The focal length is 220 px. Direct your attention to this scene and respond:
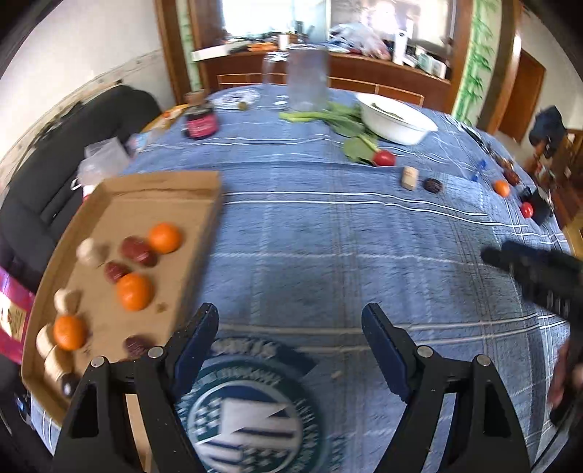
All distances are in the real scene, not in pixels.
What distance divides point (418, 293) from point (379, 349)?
0.12m

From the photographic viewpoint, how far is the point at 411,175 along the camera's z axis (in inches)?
9.38

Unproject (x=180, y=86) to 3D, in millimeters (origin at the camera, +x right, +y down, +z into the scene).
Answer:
(-687, -986, 1004)

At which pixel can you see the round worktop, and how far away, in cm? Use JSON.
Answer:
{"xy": [328, 236], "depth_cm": 21.6}

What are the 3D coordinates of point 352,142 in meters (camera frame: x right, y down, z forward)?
(0.097, -0.162, 0.317)

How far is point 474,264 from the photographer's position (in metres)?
0.19

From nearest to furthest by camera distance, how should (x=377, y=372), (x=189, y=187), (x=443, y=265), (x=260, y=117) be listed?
1. (x=377, y=372)
2. (x=443, y=265)
3. (x=189, y=187)
4. (x=260, y=117)

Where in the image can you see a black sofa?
[54, 152]

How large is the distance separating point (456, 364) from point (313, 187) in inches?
9.09

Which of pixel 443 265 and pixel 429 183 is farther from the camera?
pixel 429 183

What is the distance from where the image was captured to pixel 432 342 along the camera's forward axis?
0.15m

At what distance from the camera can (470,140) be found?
361 mm

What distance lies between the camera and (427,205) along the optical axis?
24.1cm

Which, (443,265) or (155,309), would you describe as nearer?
(155,309)

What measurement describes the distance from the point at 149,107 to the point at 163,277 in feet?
4.07

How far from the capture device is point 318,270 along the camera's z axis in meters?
0.20

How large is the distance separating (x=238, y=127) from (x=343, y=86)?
2.102ft

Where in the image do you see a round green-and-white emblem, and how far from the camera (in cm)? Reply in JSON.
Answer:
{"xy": [251, 418], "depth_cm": 12.5}

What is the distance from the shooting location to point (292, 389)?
13.9cm

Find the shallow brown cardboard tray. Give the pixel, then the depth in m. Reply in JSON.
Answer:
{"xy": [171, 182], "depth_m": 0.229}

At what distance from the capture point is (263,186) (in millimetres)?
261
